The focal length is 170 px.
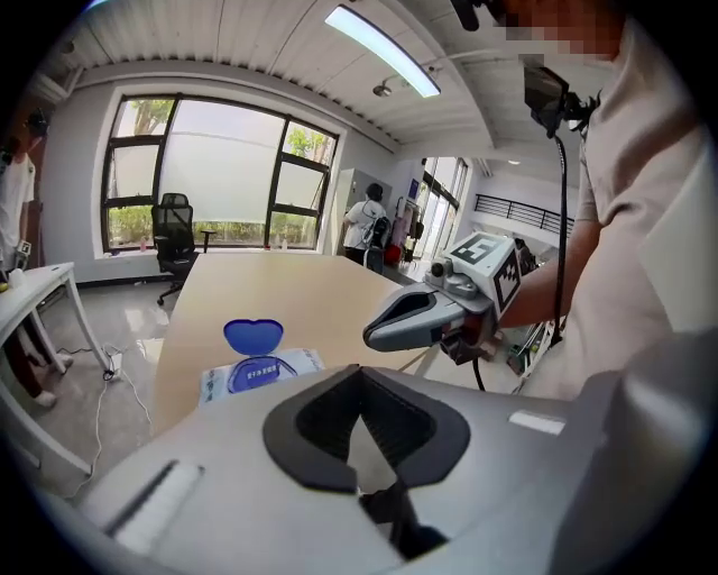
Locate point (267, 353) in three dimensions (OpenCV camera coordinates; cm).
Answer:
(-17.6, 14.0, 30.0)

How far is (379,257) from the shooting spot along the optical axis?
239.2 cm

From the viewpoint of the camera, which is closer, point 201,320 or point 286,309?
point 201,320

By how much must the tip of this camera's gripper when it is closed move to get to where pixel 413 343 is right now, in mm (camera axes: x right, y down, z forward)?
(49, 7, 49)

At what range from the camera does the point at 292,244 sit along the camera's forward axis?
3266 mm

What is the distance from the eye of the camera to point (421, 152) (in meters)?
2.745

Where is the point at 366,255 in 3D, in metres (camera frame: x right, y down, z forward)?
(0.143, -0.380, 2.303)

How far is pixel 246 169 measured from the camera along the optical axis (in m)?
2.171

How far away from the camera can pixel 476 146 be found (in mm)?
1943

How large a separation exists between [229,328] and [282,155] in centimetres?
325.4

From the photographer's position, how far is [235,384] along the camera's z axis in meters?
0.214

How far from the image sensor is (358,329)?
0.520m

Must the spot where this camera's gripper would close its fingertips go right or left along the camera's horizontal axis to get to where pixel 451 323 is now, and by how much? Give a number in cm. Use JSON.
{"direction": "right", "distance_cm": 8.9}

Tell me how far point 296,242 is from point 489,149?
3.837m

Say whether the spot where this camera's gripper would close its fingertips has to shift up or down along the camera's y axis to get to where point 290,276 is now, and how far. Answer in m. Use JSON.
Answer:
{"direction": "up", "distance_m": 0.083}

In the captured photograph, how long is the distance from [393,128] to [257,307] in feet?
12.445

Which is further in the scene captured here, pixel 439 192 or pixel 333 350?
pixel 439 192

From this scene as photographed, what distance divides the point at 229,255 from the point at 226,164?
2440 mm

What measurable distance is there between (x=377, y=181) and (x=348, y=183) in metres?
0.577

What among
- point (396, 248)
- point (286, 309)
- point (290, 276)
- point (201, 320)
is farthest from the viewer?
point (396, 248)

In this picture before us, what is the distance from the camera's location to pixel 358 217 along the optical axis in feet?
7.246

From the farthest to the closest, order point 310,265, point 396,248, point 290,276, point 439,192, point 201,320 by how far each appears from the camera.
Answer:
point 439,192 > point 396,248 > point 310,265 > point 290,276 > point 201,320

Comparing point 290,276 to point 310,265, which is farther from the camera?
point 310,265

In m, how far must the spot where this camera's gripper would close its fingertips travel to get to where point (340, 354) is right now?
0.321

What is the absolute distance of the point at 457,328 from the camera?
0.163m

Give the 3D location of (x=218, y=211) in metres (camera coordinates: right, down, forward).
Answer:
(-2.263, -1.174, 2.205)

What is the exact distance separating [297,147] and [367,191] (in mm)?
1662
